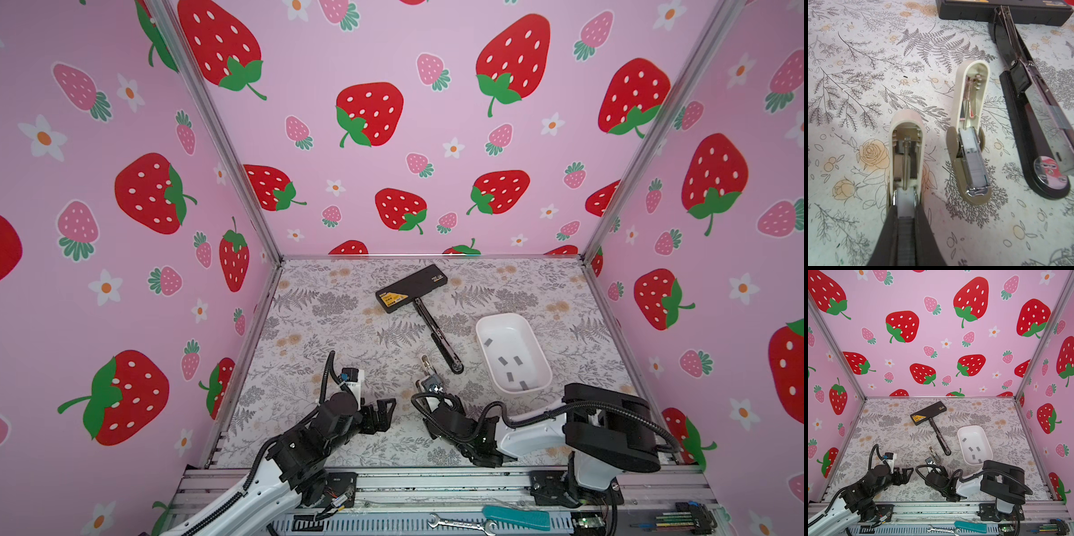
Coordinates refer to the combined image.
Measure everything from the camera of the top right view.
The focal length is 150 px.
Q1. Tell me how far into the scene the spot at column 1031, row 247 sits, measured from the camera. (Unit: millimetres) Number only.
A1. 139

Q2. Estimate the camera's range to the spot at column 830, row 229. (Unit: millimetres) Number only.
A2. 102

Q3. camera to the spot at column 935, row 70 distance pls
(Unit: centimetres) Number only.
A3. 21.6

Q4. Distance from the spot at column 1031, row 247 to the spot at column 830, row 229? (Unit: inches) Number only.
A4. 6.2

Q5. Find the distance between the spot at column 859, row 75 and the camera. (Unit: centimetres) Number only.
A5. 17.9

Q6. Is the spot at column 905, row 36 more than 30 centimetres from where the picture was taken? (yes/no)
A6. No.

